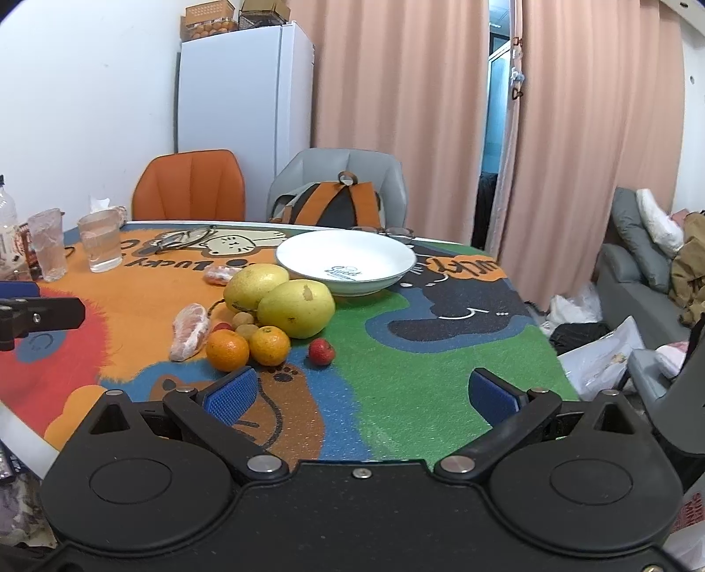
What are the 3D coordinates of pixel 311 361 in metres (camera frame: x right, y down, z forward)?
(-0.049, 0.070, 0.312)

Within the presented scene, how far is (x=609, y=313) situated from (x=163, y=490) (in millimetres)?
2073

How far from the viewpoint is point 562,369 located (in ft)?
1.02

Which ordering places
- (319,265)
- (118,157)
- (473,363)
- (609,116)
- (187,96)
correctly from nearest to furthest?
(473,363)
(319,265)
(118,157)
(187,96)
(609,116)

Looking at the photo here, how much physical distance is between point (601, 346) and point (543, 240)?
69.8cm

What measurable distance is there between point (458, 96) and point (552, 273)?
1.16 m

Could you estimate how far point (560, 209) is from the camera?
1.57 m

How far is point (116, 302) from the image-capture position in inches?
14.57

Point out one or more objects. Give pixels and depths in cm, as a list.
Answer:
- white bowl [348, 260]: 52.4 cm

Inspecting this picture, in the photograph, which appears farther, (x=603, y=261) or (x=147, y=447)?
(x=603, y=261)

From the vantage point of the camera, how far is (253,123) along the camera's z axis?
1.15m

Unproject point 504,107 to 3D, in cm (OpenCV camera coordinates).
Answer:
(75.0, -95.7, 141.0)

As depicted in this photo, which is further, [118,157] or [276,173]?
[276,173]

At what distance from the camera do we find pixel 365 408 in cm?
26.3

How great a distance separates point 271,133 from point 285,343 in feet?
3.72

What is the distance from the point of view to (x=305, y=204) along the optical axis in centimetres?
94.6

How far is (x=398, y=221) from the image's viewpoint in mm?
958

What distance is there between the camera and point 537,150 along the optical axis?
144.4 cm
